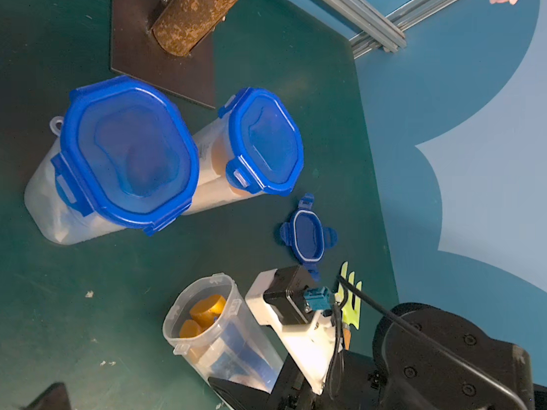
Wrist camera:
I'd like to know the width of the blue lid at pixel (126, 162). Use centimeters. about 8.4 cm
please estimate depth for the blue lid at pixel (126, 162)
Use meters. about 0.196 m
